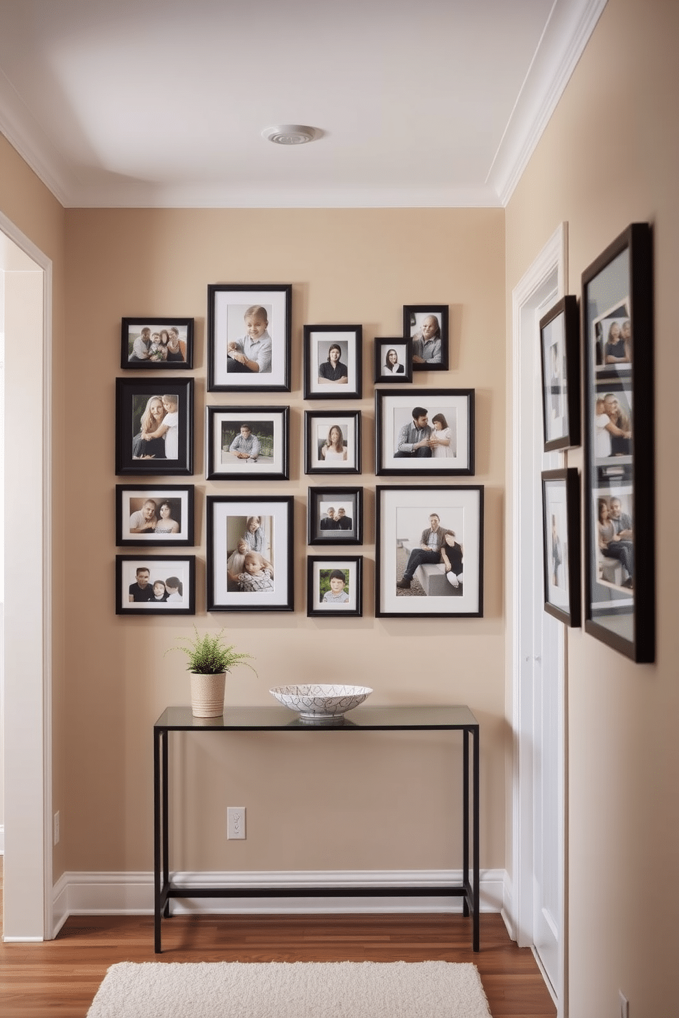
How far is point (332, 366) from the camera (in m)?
3.50
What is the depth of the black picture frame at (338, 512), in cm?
349.8
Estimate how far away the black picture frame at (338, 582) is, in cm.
350.2
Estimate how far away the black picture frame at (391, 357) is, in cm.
348.8
